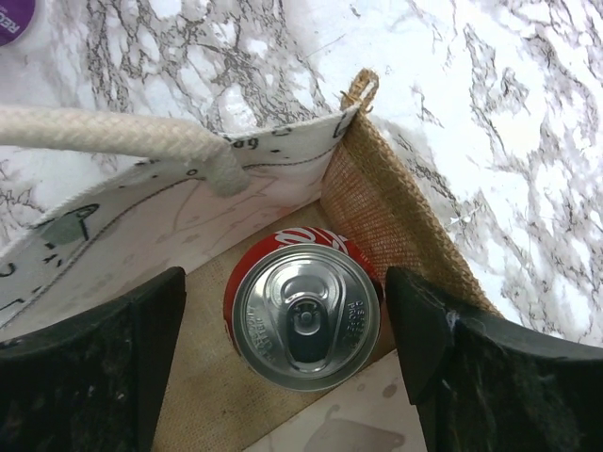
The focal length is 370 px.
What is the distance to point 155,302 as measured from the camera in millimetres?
116

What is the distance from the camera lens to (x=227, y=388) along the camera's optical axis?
0.246m

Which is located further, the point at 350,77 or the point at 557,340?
the point at 350,77

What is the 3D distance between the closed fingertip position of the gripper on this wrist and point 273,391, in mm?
135

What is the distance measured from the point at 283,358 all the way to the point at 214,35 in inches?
8.59

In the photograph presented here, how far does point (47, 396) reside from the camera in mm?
66

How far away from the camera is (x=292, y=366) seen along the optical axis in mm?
134

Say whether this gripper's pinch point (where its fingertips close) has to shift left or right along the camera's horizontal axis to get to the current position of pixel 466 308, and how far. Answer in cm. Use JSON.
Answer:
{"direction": "right", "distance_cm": 5.0}

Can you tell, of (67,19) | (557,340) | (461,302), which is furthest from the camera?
(67,19)

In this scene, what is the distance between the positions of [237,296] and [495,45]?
0.252 metres

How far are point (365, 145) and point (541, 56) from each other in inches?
9.26

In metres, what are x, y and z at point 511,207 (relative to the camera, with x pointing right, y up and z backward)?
(0.145, 0.014, -0.257)

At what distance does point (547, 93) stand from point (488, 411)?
26.7 cm

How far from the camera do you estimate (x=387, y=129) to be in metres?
0.254

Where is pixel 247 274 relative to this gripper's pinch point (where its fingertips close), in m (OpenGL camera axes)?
(-0.014, 0.001, 0.013)

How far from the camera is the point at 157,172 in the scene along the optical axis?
98 mm

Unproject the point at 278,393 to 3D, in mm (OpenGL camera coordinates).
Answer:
(-17, -111, -248)

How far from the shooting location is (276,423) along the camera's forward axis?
248 millimetres

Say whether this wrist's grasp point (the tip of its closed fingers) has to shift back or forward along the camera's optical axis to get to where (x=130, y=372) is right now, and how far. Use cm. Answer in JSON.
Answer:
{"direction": "back", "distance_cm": 5.1}

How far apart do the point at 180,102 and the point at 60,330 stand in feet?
0.649

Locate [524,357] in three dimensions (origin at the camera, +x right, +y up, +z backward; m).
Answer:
(0.036, -0.021, -0.060)

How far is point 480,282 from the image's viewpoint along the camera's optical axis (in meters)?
0.255

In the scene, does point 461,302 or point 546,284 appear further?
point 546,284

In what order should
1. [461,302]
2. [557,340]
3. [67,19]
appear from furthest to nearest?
[67,19]
[461,302]
[557,340]

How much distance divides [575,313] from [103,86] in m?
0.361

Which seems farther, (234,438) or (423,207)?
(234,438)

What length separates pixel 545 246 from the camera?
25.8 cm
